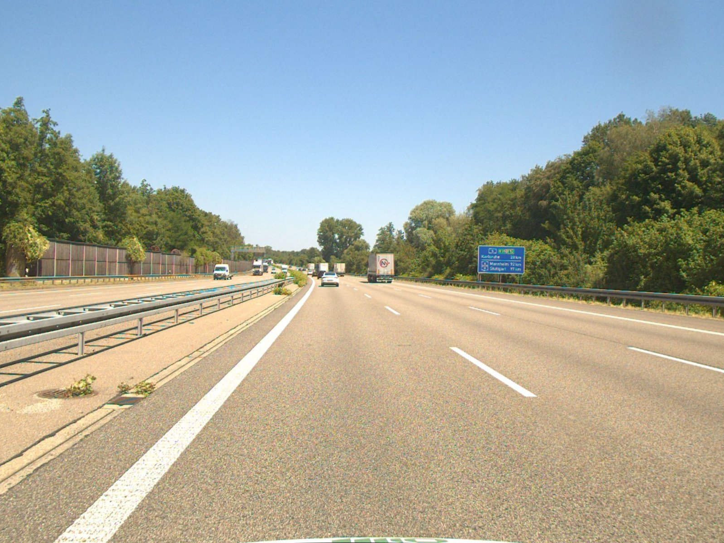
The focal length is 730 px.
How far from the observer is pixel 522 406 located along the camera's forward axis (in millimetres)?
8516

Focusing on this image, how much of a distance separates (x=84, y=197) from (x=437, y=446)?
249 feet

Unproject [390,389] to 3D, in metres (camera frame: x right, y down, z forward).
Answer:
(0.38, 1.48, 9.62)

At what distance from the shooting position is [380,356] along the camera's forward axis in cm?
1340

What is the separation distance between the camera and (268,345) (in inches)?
592

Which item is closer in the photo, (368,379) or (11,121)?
(368,379)

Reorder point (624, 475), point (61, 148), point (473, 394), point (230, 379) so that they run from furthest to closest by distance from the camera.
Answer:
point (61, 148) > point (230, 379) > point (473, 394) > point (624, 475)

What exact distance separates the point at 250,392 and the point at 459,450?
3699 millimetres

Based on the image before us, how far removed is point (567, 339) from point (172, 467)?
505 inches

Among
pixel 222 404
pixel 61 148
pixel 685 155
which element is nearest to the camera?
pixel 222 404

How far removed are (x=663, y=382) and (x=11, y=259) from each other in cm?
5548

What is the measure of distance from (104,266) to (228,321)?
204 feet

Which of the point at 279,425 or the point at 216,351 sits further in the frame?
the point at 216,351

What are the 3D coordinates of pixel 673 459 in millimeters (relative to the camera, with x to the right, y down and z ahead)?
(2572, 1475, 6072)

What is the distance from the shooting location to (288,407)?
27.0 ft

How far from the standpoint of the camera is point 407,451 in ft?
20.6

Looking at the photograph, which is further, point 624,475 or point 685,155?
point 685,155

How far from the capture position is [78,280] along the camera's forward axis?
65.6m

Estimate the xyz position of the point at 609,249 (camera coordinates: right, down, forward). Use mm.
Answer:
(15692, -1330, 46486)

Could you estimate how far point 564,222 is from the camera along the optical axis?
57901 mm

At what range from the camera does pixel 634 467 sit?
5.87 metres

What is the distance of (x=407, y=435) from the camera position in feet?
22.8

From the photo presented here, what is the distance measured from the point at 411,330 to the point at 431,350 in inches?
192
